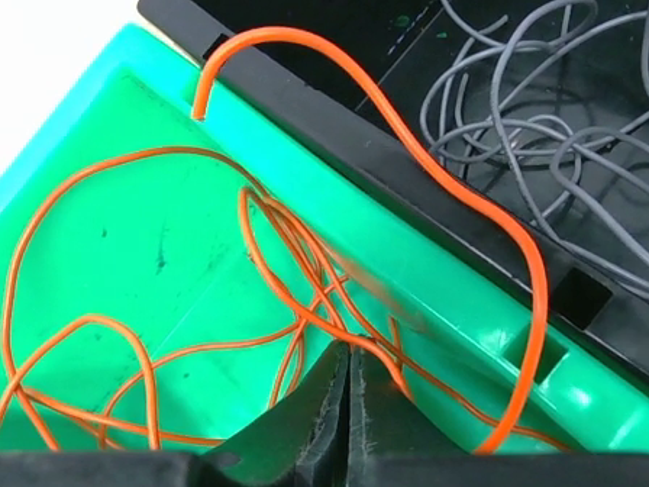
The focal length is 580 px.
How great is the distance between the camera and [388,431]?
0.275ft

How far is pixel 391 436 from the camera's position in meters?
0.081

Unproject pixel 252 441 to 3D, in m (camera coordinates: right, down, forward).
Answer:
(-0.010, 0.028, 0.081)

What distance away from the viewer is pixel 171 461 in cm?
3.4

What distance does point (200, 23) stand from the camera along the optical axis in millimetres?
196

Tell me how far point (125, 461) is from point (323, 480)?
0.043 feet

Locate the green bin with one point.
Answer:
(96, 261)

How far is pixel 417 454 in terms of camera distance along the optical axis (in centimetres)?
7.4

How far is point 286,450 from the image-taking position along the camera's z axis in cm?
7.7

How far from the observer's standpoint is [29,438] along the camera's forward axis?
0.221m

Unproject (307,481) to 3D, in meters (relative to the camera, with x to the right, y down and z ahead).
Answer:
(-0.002, 0.025, 0.058)

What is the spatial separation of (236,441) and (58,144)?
0.479 ft

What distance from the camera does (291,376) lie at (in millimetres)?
230
